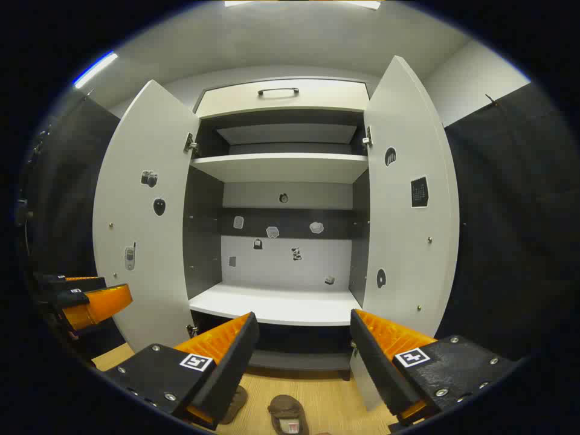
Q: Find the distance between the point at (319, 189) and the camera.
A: 28.4 inches
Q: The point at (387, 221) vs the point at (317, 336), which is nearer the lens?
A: The point at (387, 221)
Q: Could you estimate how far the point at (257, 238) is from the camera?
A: 28.6 inches
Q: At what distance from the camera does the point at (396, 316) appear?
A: 9.3 inches
